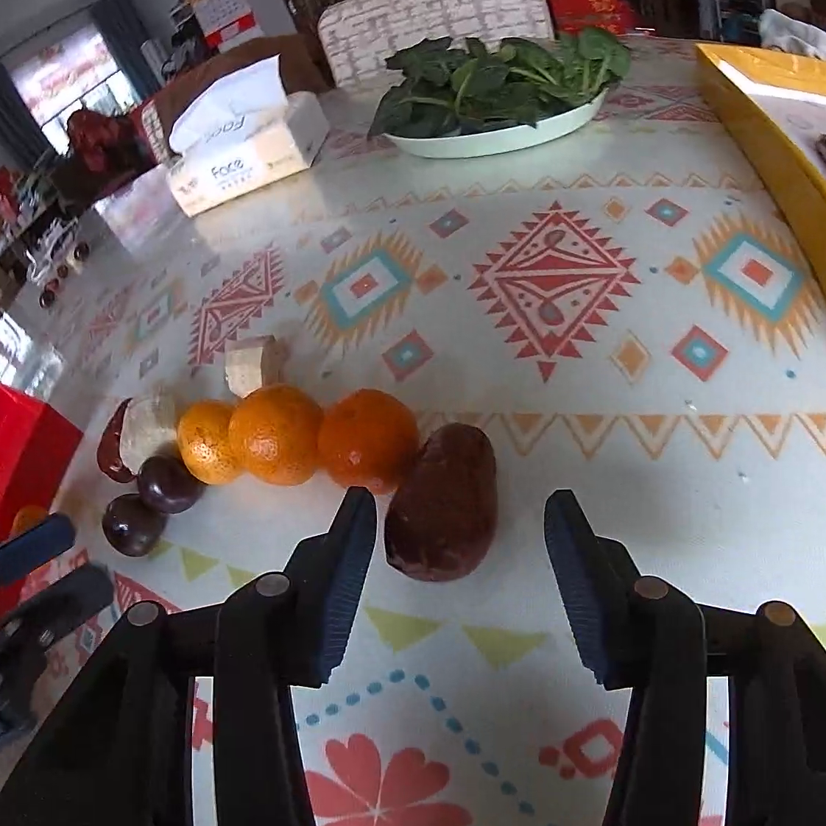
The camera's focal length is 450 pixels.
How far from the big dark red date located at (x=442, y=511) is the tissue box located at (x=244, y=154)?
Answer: 349 mm
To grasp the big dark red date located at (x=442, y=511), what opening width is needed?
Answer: 28 mm
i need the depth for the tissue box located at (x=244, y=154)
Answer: 314 mm
